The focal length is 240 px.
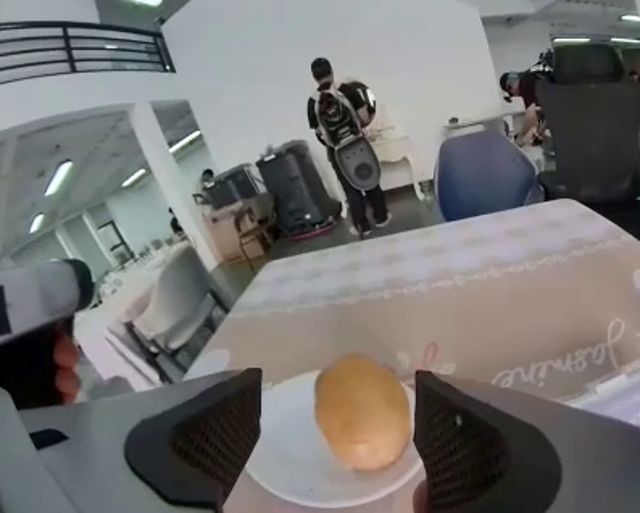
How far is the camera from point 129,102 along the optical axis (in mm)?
2094

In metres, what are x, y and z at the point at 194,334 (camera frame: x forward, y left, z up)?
(1.125, 0.635, -0.393)

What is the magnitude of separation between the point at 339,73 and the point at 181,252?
101.13 inches

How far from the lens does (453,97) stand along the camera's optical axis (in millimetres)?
2159

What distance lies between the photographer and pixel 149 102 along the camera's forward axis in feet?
7.607

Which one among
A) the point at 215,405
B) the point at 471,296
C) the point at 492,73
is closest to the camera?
the point at 215,405

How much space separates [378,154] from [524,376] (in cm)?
269.9

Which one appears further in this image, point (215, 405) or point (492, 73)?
point (492, 73)

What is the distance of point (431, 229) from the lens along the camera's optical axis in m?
0.434

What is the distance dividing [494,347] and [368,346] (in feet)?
0.438

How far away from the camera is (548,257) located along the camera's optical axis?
0.826 ft

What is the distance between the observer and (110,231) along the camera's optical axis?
17.495 ft

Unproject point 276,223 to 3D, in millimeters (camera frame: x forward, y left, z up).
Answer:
(2879, 523, 396)

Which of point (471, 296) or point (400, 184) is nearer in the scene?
point (471, 296)

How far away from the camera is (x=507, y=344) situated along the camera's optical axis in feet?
0.631

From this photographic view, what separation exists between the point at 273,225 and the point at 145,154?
5.890 ft

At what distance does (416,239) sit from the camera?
16.69 inches
